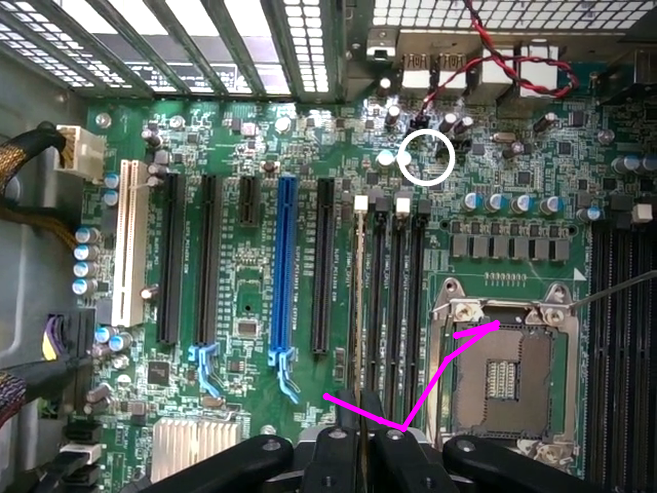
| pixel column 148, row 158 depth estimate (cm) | 22 |
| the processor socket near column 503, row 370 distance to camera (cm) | 21 |
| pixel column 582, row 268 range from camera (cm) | 21 |
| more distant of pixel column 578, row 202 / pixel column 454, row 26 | pixel column 578, row 202 |
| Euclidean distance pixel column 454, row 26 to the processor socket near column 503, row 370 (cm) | 17 |
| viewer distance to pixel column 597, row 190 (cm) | 21 |
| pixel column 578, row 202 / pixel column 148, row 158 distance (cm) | 23 |
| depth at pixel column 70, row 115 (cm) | 22 |
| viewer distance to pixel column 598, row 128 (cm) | 21 |
